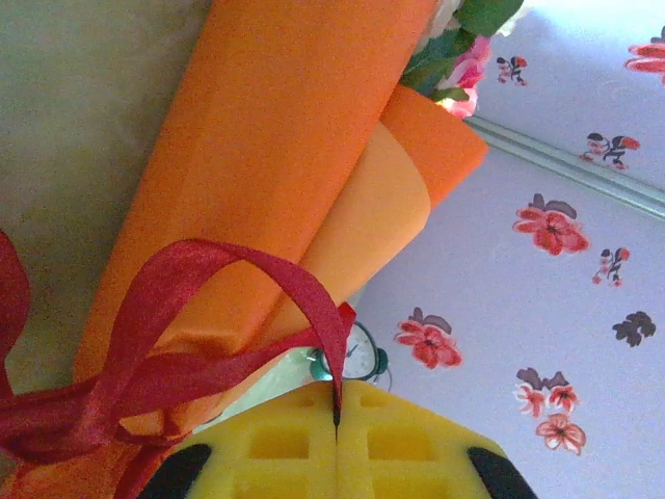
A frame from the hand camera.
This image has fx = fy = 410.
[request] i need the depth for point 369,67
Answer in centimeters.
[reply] 13.2 centimeters.
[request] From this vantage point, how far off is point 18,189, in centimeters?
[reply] 11.4 centimeters.
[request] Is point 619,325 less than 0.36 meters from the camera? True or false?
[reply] False.
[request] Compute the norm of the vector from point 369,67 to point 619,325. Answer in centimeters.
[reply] 68.1 centimeters.
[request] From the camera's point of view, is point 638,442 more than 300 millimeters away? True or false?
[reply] True.
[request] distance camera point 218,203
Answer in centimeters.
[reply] 12.2 centimeters.
